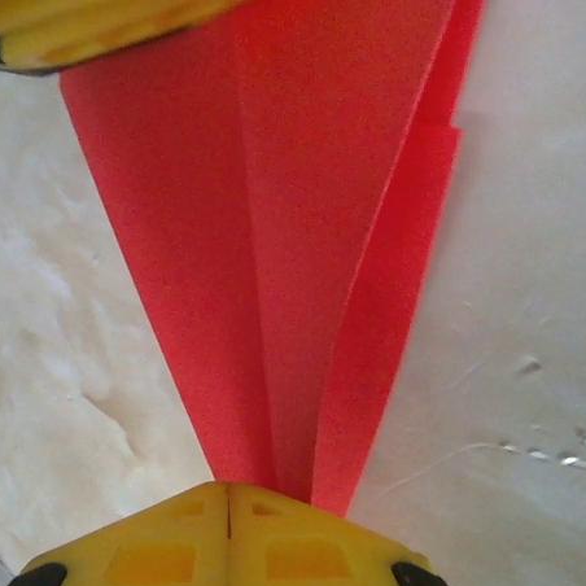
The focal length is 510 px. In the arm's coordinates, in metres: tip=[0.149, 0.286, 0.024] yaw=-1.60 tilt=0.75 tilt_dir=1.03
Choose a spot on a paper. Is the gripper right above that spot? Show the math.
Paper: at (288, 195)
Spot straight below the gripper: (260, 489)
Error right in the picture ≈ 0.005 m
Error up in the picture ≈ 0.056 m
Picture right, in the arm's axes = (cos(yaw), sin(yaw)) = (cos(-1.60), sin(-1.60)) = (-0.029, -1.000)
Picture up, in the arm's axes = (-sin(yaw), cos(yaw)) = (1.000, -0.029)
Move = error right × picture right + error up × picture up = 0.005 × (-0.029, -1.000) + 0.056 × (1.000, -0.029) = (0.056, -0.007) m
New position = tip + move = (0.149, 0.286) + (0.056, -0.007) = (0.205, 0.279) m
Distance to move = √(0.056² + (-0.007)²) = 0.056 m
Lined up (within 0.02 m)? 0.056 ≥ 0.02, so no
